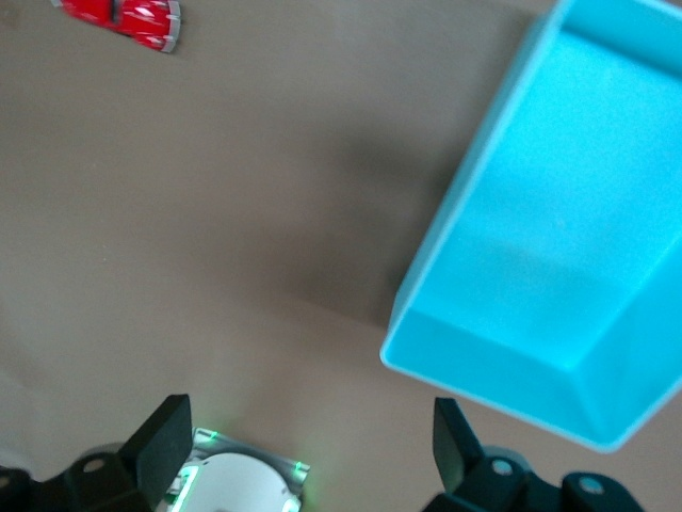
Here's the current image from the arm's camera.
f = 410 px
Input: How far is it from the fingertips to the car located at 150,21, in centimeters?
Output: Close to 35.8 centimeters.
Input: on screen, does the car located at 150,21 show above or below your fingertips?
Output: The car located at 150,21 appears above the fingertips in the picture.
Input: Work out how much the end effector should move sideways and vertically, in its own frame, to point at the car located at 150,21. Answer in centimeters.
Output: Move 15.3 centimeters left and 23.9 centimeters up.
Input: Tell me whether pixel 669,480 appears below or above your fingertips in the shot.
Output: In the shot, pixel 669,480 is below the fingertips.
